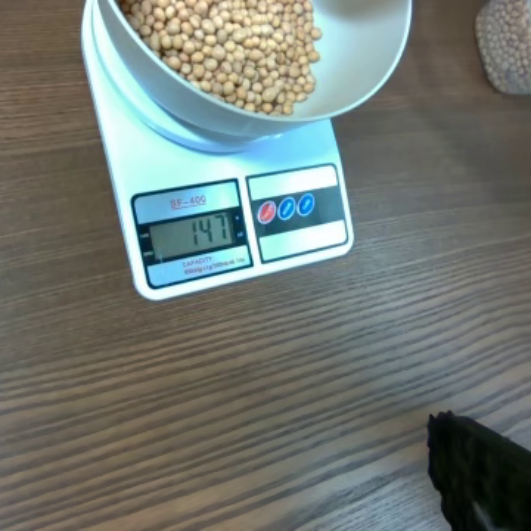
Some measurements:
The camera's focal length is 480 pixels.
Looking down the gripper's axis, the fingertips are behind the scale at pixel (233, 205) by 8.2 inches.
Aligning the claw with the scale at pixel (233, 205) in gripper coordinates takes 0.3 inches right and 0.9 inches down.
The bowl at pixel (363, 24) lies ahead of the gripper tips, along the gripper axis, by 9.4 inches.
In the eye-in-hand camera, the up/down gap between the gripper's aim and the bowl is 3.0 inches up.
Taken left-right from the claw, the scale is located 0.3 inches right.
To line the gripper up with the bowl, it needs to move 3.3 inches right.
